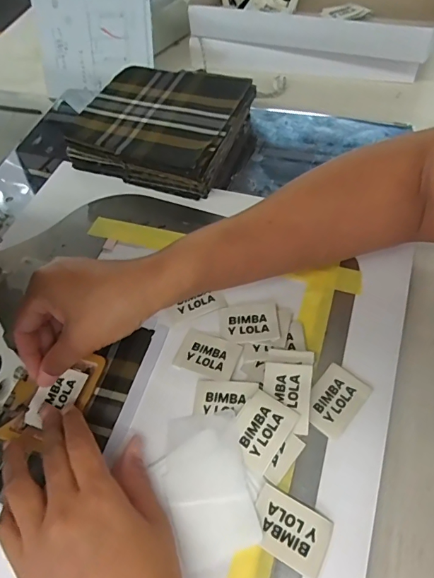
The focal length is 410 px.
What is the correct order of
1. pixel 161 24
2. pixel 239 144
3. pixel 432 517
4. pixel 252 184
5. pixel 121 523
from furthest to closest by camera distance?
1. pixel 161 24
2. pixel 239 144
3. pixel 252 184
4. pixel 432 517
5. pixel 121 523

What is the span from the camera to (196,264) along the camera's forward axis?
11.30 inches

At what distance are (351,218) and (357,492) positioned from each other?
19.0 centimetres

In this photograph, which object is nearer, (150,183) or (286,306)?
(286,306)

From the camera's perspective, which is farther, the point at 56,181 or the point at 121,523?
the point at 56,181

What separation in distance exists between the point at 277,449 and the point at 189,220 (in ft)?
0.767

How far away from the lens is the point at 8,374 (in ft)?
0.791

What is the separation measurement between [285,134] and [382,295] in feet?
0.742

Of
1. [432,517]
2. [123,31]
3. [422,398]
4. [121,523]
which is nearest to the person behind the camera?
[121,523]

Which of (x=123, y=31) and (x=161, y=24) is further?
(x=161, y=24)

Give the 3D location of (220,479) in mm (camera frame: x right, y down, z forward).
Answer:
(3, 128, 276)

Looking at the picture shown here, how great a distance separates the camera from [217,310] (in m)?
0.349

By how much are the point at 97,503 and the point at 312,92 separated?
52.2cm

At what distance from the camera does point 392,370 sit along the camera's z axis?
0.315 m

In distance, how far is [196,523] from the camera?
264 mm

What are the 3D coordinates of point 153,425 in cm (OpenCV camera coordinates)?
(-4.7, 10.1, 30.5)

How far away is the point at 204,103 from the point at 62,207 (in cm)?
19.3

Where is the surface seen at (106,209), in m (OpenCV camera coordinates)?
(-0.118, -0.085, 0.438)

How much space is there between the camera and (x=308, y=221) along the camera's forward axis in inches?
11.76

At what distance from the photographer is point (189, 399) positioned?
0.311 meters

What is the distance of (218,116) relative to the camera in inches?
17.11

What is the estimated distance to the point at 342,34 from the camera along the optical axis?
494 mm

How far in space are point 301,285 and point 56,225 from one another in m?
0.262
